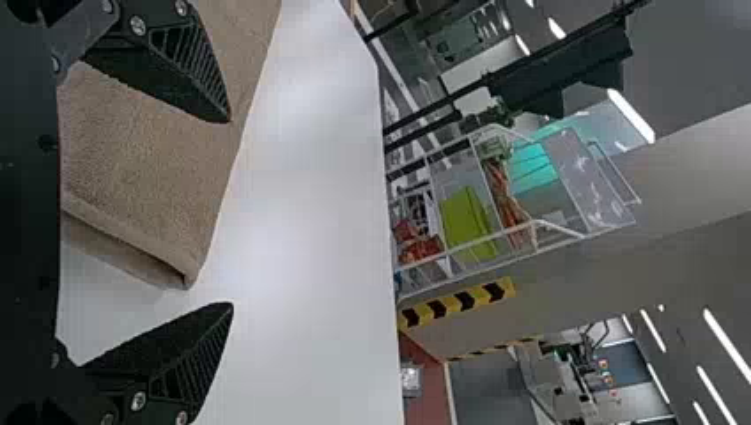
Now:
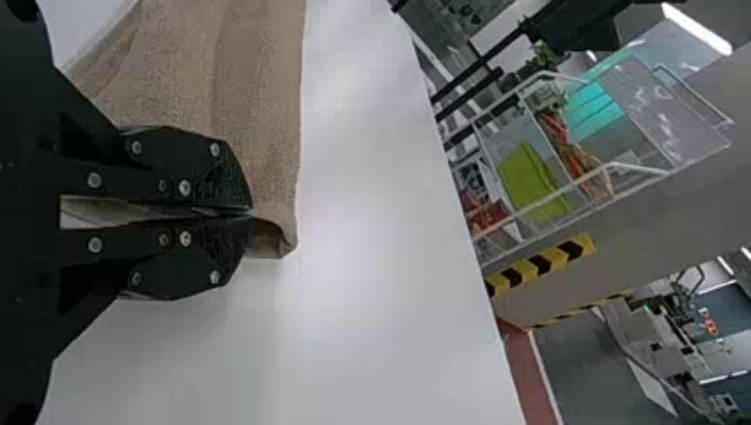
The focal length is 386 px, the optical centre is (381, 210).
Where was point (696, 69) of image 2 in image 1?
[625, 150]
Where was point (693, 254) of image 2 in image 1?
[597, 311]
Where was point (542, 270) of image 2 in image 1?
[466, 306]
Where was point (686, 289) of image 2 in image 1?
[592, 341]
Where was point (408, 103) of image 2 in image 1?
[360, 137]
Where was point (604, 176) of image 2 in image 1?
[531, 230]
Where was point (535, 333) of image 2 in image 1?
[450, 366]
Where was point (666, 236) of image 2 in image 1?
[577, 292]
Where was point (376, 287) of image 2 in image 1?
[290, 310]
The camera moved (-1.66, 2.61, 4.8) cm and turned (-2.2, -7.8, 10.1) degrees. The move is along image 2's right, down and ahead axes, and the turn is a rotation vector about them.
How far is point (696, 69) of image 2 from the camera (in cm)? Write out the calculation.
Same point in image 1: (625, 150)
Lens distortion: small
Corrected for the turn = (625, 150) rotated by (2.2, 7.8, -10.1) degrees = (691, 76)
Disparity in y = 76 - 69 = 7 px, too small to triangulate
Depth by eye ≈ 221.3 cm
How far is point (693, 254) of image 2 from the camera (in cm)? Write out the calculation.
Same point in image 1: (597, 311)
Lens distortion: small
Corrected for the turn = (597, 311) rotated by (2.2, 7.8, -10.1) degrees = (685, 257)
Disparity in x = 685 - 693 = -8 px, too small to triangulate
Depth by eye ≈ 226.5 cm
